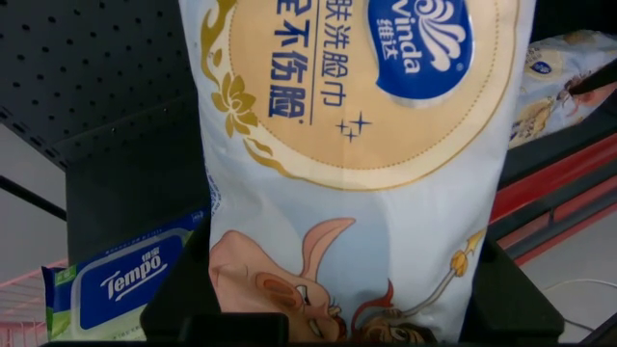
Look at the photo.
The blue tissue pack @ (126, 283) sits 28.9 centimeters from the camera.
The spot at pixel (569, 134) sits 41.5 centimeters from the camera.
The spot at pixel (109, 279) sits 29.4 centimeters from the camera.
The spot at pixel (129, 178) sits 42.8 centimeters from the camera.
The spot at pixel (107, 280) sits 29.3 centimeters from the camera.
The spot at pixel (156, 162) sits 44.0 centimeters from the camera.
